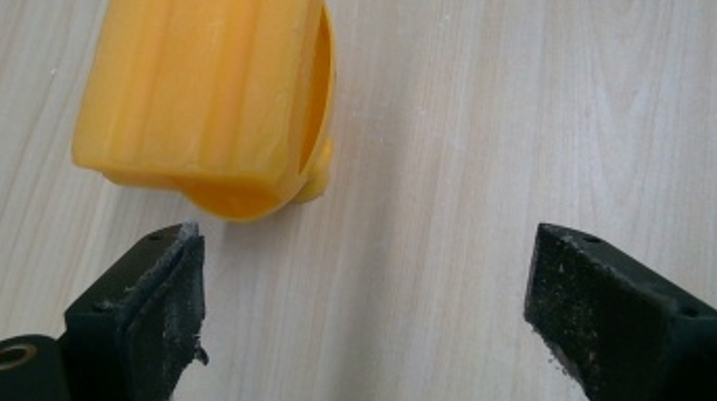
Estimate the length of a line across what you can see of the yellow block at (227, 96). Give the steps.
Real span ≈ 8.1 cm
Edges: (84, 96), (329, 96)
Apparent span = 329 − 84 = 245 px
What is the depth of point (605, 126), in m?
0.21
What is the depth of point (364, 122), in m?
0.22
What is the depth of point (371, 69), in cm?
23.0
